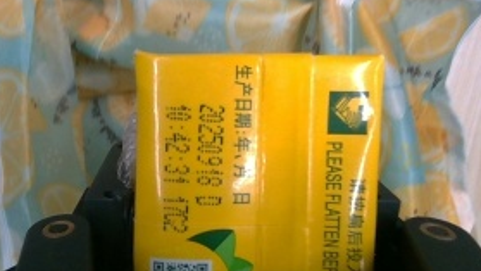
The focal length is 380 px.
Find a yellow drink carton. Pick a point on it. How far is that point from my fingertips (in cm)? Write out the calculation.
Where the fingertips would meet: pixel (223, 166), depth ≈ 11.4 cm
Yellow drink carton: pixel (257, 194), depth ≈ 6.9 cm
Forward = object depth - fingertip depth = 6.9 - 11.4 = -4.5 cm
Right of the fingertips ≈ 0.3 cm
Down from the fingertips ≈ 0.2 cm
Distance = √(forward² + right² + down²) = √((-4.5)² + 0.3² + 0.2²) = 4.5 cm
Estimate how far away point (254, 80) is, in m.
0.069
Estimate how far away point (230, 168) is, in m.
0.069
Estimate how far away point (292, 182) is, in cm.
7.0
